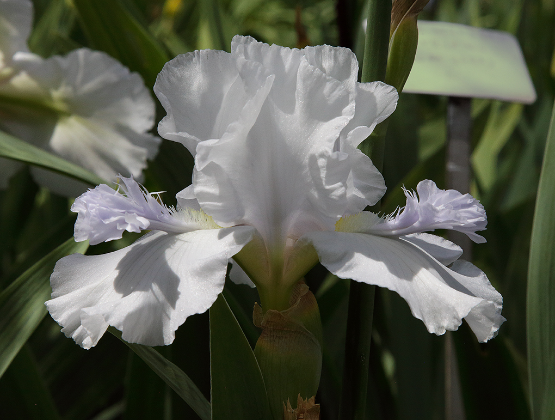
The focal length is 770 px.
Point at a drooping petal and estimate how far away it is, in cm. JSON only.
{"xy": [142, 286], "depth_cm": 23.2}
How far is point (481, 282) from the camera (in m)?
0.253
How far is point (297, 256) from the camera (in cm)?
24.8
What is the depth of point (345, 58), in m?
0.247
